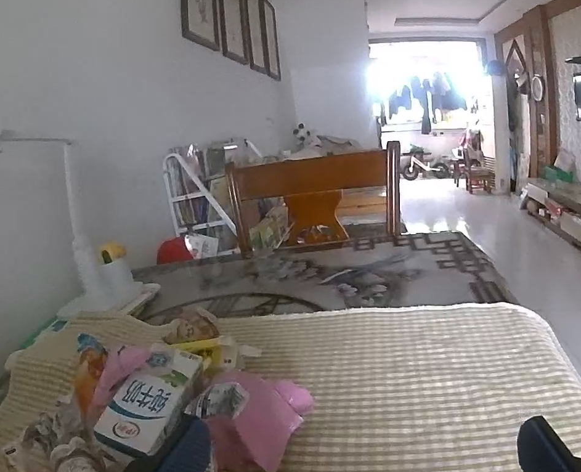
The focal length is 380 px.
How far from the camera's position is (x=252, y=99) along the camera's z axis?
2.467m

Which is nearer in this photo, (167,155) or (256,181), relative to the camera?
(256,181)

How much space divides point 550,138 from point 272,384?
13.721ft

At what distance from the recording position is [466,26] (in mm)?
4166

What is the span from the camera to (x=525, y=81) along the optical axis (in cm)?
364.5

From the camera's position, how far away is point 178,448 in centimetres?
8.2

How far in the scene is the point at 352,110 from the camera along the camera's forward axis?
3632mm

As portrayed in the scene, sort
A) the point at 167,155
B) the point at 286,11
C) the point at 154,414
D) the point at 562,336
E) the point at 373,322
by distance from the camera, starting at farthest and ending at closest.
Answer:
the point at 286,11, the point at 562,336, the point at 167,155, the point at 373,322, the point at 154,414

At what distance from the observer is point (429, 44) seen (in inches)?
184.20

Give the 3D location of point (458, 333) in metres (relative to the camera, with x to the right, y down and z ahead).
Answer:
(0.198, 0.113, 0.408)

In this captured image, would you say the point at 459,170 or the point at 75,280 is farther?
the point at 459,170

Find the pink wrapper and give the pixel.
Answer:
[259,424]

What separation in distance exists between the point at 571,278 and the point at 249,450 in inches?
99.25

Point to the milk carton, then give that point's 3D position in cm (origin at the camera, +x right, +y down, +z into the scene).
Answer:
[148,411], at (-11.1, 12.2, 24.6)

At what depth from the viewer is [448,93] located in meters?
4.758

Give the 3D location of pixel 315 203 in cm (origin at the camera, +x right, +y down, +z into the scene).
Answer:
(5.9, -7.7, 90.7)

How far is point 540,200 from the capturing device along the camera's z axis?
3.083 m

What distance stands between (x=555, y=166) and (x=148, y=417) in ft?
13.938

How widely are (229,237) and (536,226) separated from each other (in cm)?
301.1
